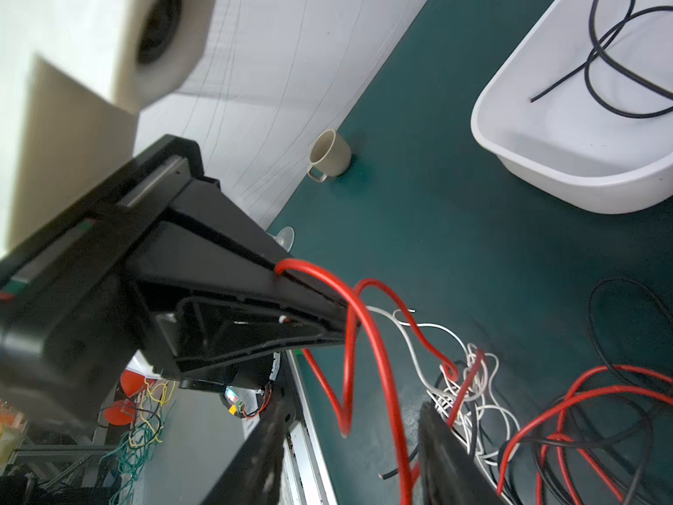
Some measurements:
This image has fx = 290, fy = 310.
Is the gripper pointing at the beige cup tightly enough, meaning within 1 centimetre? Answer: No
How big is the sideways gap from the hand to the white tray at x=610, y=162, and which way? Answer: Right: 21.9 centimetres
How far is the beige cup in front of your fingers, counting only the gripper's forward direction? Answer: 43.4 centimetres
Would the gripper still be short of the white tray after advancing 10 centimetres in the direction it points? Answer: Yes
